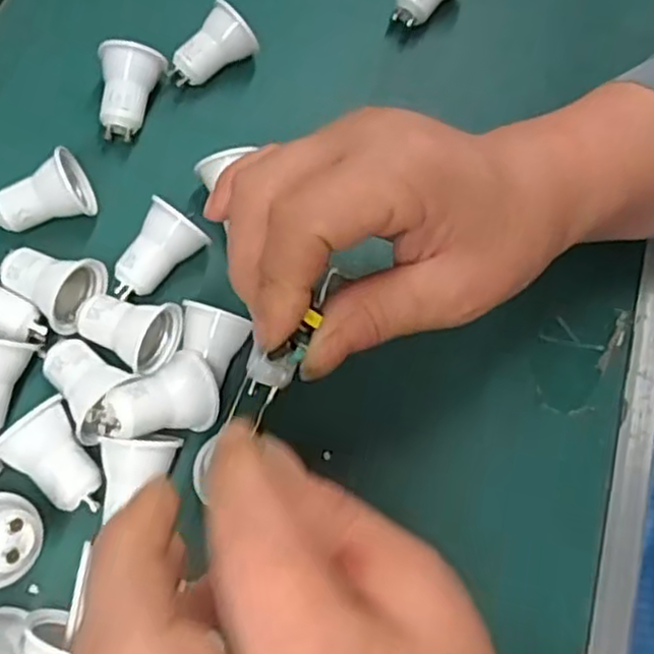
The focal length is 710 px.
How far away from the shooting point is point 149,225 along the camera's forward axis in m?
0.318

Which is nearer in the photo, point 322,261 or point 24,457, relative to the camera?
point 322,261

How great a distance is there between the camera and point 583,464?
12.97 inches

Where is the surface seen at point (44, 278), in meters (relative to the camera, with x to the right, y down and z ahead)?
(-0.123, -0.022, 0.311)

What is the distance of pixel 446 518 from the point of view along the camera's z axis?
319 millimetres

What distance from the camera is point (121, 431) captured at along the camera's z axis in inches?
10.99

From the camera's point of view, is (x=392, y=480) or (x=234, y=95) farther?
(x=234, y=95)

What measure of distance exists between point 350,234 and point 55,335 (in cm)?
16.5

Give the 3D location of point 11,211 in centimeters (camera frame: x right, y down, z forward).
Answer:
(-14.3, -5.3, 31.9)

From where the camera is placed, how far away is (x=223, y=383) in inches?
11.96

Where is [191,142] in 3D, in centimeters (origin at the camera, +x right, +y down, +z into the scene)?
(-7.3, -9.9, 37.3)

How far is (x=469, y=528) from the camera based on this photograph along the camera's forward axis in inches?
12.54

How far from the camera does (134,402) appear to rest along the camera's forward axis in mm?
280

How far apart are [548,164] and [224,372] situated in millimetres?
154

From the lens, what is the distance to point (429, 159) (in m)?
0.216

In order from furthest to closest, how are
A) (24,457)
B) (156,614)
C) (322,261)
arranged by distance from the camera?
(24,457) > (322,261) > (156,614)

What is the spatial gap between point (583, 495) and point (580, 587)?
0.122 feet

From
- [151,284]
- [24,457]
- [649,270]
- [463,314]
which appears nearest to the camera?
[463,314]

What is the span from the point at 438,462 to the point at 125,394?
14.0cm

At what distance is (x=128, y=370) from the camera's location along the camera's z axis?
12.10 inches

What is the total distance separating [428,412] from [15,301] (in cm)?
18.9

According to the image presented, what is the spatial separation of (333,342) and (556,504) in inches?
5.97

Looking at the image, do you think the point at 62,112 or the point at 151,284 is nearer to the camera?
the point at 151,284
